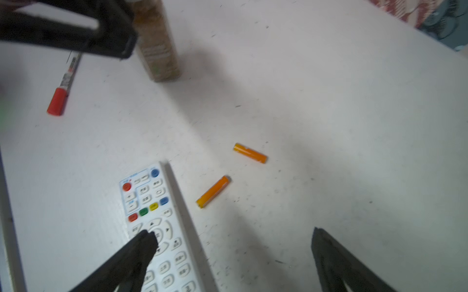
### What is the remaining forward travel for the fingers to reach the slim white plastic remote control?
6.1cm.

### What is the current distance between the fingertips and the orange battery at (208, 196)?
9.6cm.

### What is the lateral distance, with direction, from the gripper tips to the slim white plastic remote control?
8.2cm to the left.

